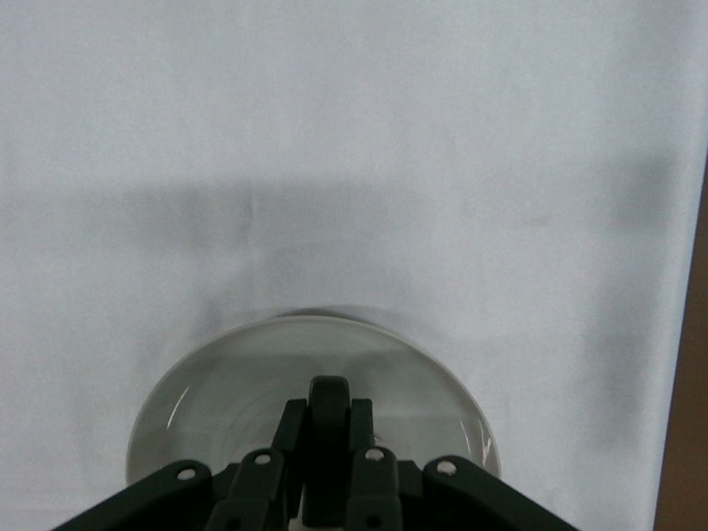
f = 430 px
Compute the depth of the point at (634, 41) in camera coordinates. ~0.180 m
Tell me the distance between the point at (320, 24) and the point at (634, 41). ~0.134 m
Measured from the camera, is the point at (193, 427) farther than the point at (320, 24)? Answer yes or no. yes
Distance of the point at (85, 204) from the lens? ~0.201 m
